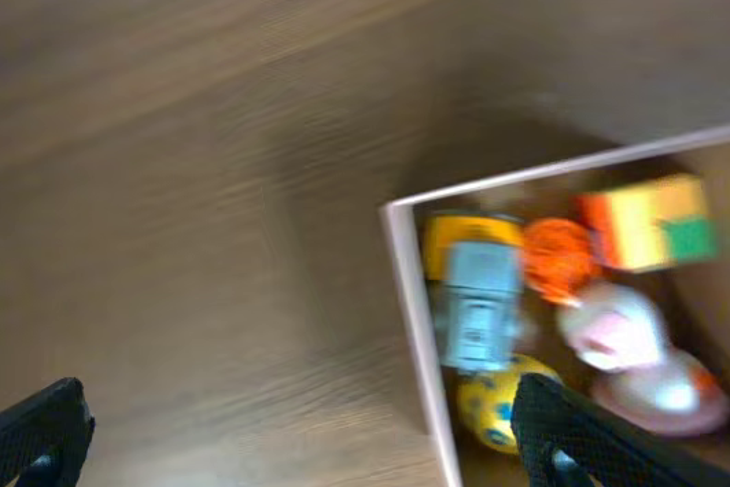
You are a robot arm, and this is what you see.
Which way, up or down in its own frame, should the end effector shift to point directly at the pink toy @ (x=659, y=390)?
Down
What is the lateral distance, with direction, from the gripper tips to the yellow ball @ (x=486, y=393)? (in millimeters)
121mm right
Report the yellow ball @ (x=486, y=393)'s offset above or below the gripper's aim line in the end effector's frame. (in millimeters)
149mm down
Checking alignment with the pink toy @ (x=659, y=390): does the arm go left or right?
Right
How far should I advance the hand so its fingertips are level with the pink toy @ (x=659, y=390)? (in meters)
0.136m
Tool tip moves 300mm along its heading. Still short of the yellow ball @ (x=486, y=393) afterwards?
No
